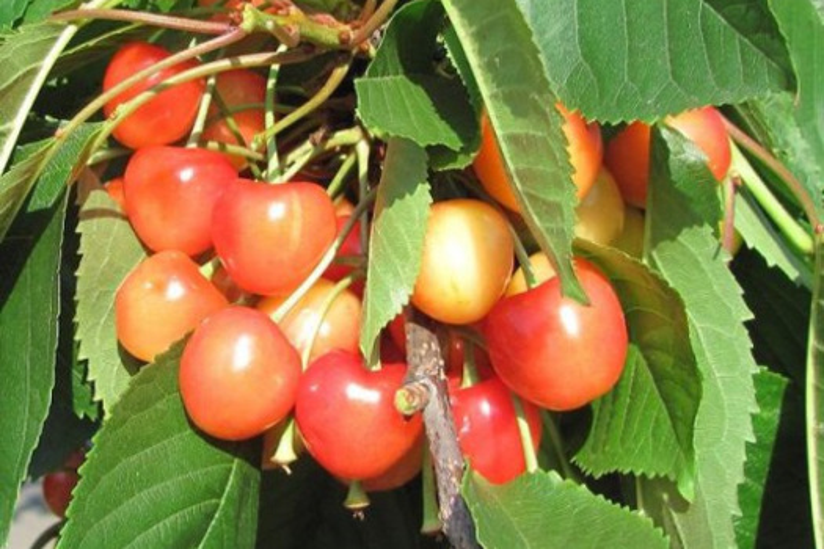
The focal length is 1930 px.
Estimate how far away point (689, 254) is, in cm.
35.8
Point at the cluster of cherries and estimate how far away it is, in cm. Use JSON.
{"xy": [316, 325], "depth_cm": 34.5}
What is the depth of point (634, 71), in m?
0.329
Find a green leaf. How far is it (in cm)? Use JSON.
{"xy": [647, 383], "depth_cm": 34.4}
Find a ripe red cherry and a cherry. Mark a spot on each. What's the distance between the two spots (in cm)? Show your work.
Ripe red cherry: pixel (559, 342), depth ≈ 33.0 cm
Cherry: pixel (353, 416), depth ≈ 33.2 cm
Difference across the image ≈ 3.7 cm
Depth difference = 33.2 - 33.0 = 0.2 cm
Total distance = √(difference across the image² + depth difference²) = √(3.7² + 0.2²) = 3.7 cm
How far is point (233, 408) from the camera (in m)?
0.334
